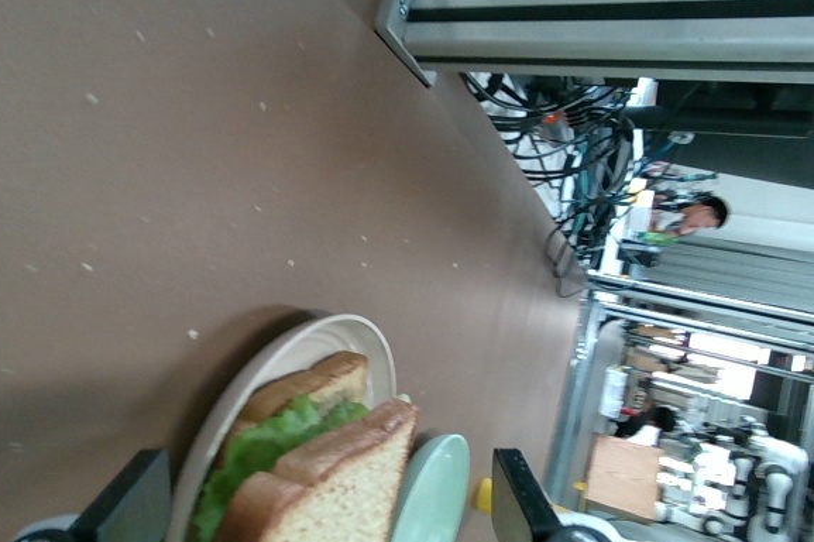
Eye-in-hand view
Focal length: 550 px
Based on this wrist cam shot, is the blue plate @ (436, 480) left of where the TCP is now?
no
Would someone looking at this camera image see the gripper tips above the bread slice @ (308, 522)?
yes
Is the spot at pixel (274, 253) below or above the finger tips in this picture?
above
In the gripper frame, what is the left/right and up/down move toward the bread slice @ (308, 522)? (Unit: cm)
left: 1.5 centimetres / down: 5.7 centimetres
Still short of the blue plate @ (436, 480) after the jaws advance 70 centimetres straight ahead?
no
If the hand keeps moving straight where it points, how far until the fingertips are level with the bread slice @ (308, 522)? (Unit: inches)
2.4 inches
